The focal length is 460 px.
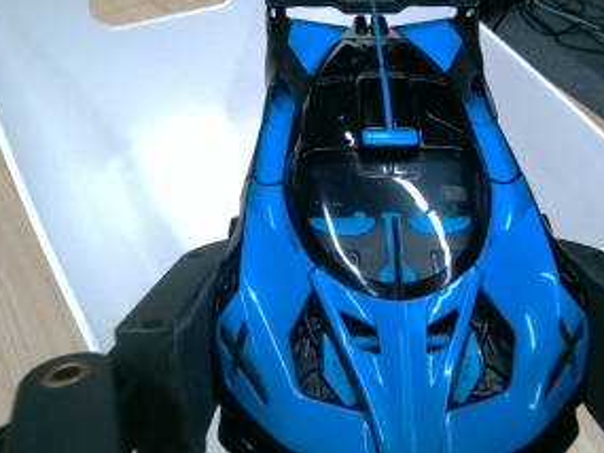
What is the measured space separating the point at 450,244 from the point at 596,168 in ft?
0.407

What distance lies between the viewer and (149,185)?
1.011 ft

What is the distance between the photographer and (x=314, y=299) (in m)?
0.072

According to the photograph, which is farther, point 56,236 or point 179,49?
point 179,49

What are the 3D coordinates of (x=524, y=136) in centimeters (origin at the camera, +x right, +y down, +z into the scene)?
(9.3, -3.8, 18.4)

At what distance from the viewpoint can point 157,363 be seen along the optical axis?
0.063 metres

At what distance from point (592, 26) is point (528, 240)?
2046 mm

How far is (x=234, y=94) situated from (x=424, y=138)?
0.821ft

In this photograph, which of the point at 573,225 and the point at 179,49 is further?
the point at 179,49

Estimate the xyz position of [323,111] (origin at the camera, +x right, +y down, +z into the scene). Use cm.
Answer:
(0.4, -2.1, 8.5)

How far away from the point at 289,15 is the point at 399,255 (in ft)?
0.189

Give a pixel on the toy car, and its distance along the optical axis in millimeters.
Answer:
(393, 244), 73 millimeters

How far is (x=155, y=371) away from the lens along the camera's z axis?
63 mm

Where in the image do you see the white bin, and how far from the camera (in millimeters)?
(113, 109), 290 millimeters

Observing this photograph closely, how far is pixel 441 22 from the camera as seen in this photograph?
9.3 cm

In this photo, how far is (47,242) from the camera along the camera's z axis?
4.71 inches

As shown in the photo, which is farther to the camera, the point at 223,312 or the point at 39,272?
the point at 39,272

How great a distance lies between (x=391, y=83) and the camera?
3.36 inches

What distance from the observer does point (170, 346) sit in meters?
0.063
